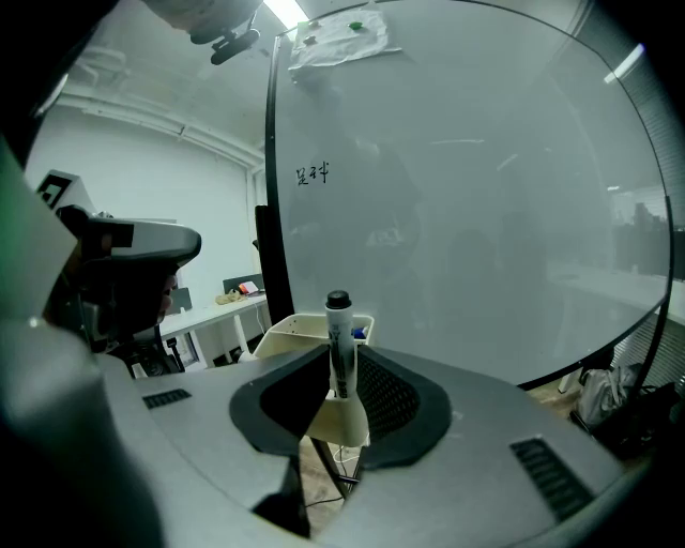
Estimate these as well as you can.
Q: the tray near (282, 340) further than 30cm from cam
Answer yes or no.
A: no
Q: Camera-to-whiteboard marker near (338, 320) range (cm)?
A: ~10cm
Q: Estimate how far the tray near (282, 340) lies from the whiteboard marker near (338, 320) in the physical scene. Use cm.
A: ~12cm
Q: Relative to the camera, is the surface at (434, 233) nearer than the surface at (225, 228)? Answer yes or no.
A: yes
Q: Please determine whether the surface at (206, 201) is closer to the camera than the surface at (325, 273). Answer yes or no.
A: no
Q: Estimate the camera's range to the surface at (311, 132). Use cm.
A: ~18cm
Q: what depth is the surface at (377, 269) at
Use cm.
A: ~18cm
